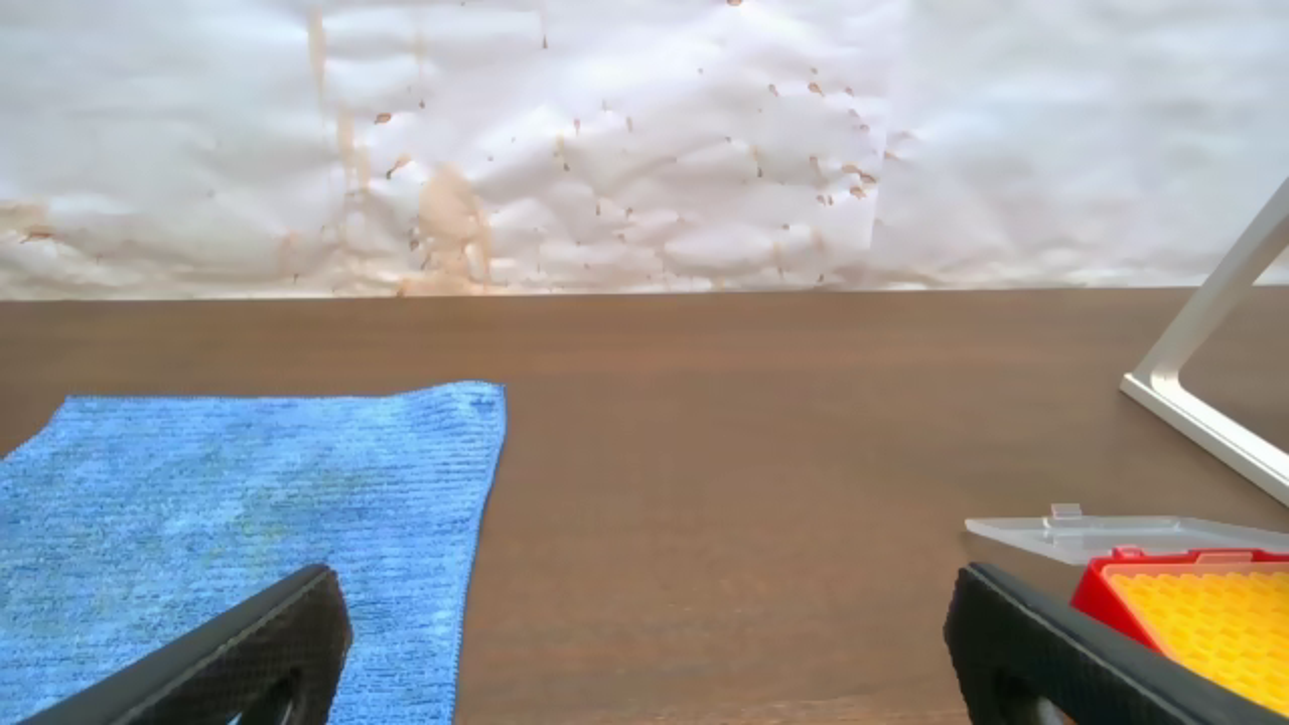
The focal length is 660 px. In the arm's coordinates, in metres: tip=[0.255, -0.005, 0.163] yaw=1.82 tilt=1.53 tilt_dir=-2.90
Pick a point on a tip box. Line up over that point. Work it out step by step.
Tip box: pixel (1191, 609)
Going straight down, the gripper lands: below the picture
Error right in the picture ≈ 0.203 m
Error up in the picture ≈ 0.111 m
Picture right, in the arm's axes = (cos(yaw), sin(yaw)) = (cos(1.82), sin(1.82)) = (-0.247, 0.969)
Picture up, in the arm's axes = (-sin(yaw), cos(yaw)) = (-0.969, -0.247)
Move = error right × picture right + error up × picture up = 0.203 × (-0.247, 0.969) + 0.111 × (-0.969, -0.247) = (-0.158, 0.169) m
Goal = tip + move = (0.255, -0.005) + (-0.158, 0.169) = (0.097, 0.164) m
Distance to move = √((-0.158)² + 0.169²) = 0.231 m
Lined up before moving (within 0.02 m)? 0.231 ≥ 0.02, so no
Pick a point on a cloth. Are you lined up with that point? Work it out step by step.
Cloth: pixel (222, 526)
Going straight down, the gripper lands: below the picture
Error right in the picture ≈ -0.224 m
Error up in the picture ≈ 0.179 m
Picture right, in the arm's axes = (cos(yaw), sin(yaw)) = (cos(1.82), sin(1.82)) = (-0.247, 0.969)
Picture up, in the arm's axes = (-sin(yaw), cos(yaw)) = (-0.969, -0.247)
Move = error right × picture right + error up × picture up = -0.224 × (-0.247, 0.969) + 0.179 × (-0.969, -0.247) = (-0.118, -0.261) m
Goal = tip + move = (0.255, -0.005) + (-0.118, -0.261) = (0.137, -0.266) m
Distance to move = √((-0.118)² + (-0.261)²) = 0.286 m
Lined up (within 0.02 m)? 0.286 ≥ 0.02, so no
